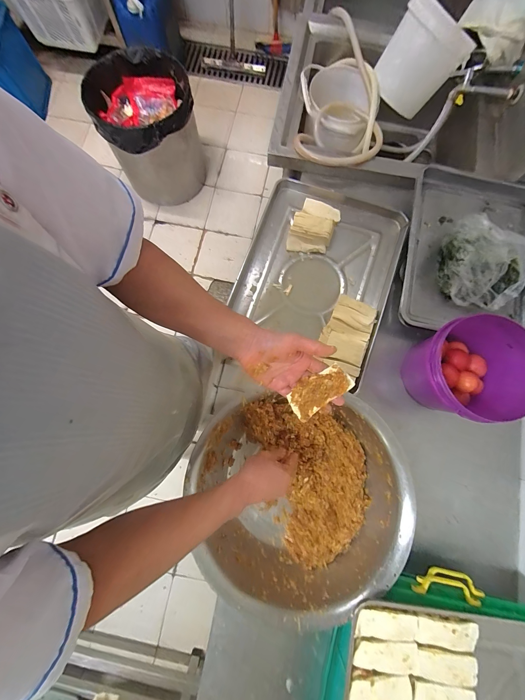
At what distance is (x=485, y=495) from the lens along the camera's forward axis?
27.80 inches

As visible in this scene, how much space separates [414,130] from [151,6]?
1460 millimetres

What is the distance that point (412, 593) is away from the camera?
1.850 feet

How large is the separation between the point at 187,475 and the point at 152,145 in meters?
1.36

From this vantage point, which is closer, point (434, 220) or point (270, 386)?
point (270, 386)

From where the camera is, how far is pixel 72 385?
0.27m

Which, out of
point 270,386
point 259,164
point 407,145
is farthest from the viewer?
point 259,164

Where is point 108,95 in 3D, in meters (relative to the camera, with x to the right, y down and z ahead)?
(-0.710, -1.172, 1.291)

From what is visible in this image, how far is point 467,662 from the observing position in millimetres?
517

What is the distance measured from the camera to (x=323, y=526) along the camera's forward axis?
64.0cm

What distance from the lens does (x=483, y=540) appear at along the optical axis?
68.5 cm

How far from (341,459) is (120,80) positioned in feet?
5.90

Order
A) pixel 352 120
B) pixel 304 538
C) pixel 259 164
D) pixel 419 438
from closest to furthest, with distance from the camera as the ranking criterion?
pixel 304 538, pixel 419 438, pixel 352 120, pixel 259 164

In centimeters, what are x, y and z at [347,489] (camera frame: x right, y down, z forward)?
(19.9, 32.6, 65.2)

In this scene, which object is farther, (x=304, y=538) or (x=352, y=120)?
(x=352, y=120)

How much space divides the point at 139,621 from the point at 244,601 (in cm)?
119.8

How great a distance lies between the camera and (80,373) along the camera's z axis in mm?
280

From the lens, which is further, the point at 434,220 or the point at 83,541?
the point at 434,220

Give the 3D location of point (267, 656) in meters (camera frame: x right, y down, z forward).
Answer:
(0.011, 0.719, 0.658)

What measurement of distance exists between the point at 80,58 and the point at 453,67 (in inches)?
74.17

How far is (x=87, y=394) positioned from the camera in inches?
11.27

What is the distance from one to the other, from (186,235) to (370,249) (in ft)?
3.65

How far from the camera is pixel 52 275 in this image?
0.26 metres
